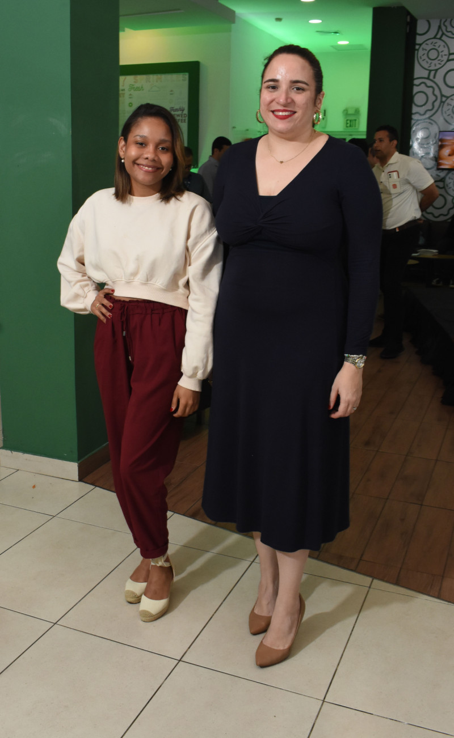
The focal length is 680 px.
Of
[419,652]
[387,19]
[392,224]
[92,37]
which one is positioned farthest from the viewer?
[387,19]

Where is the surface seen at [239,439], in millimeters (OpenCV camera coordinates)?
(34, 195, 1886)

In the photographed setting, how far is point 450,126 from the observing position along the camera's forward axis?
862cm

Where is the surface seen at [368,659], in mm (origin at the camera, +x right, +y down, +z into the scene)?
(418, 860, 2000)

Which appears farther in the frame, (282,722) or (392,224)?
(392,224)

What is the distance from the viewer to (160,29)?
8461 millimetres

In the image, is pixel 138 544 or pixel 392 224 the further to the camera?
pixel 392 224

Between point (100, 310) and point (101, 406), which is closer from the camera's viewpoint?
point (100, 310)

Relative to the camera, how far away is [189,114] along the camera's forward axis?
856cm

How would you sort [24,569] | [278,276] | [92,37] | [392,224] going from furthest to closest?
[392,224] → [92,37] → [24,569] → [278,276]

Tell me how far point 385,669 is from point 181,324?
116cm

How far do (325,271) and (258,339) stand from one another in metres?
0.24

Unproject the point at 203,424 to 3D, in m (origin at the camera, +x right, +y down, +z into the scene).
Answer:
(-0.14, 0.32, 3.93)

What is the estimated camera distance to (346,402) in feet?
5.77

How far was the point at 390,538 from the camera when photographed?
8.84 ft

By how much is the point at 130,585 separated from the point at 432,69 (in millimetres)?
8208

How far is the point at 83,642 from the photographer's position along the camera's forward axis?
6.72ft

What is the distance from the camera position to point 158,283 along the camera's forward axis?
1.95 meters

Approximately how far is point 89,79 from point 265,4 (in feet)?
19.1

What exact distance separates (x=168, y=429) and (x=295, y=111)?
993 millimetres

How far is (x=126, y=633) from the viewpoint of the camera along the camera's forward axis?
2.09 m

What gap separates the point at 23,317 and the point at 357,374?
6.04ft

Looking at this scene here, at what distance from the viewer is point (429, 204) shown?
533 centimetres
